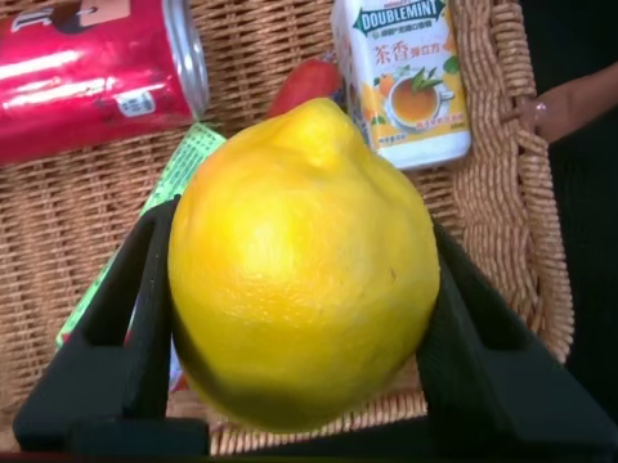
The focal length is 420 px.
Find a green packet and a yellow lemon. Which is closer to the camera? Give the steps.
Green packet: pixel (202, 140), depth ~ 19.7 cm
Yellow lemon: pixel (303, 264), depth ~ 7.9 cm
Comparison: 7.9 < 19.7
Closer: yellow lemon
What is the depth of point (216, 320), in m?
0.09
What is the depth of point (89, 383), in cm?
7.6
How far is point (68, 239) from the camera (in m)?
0.22
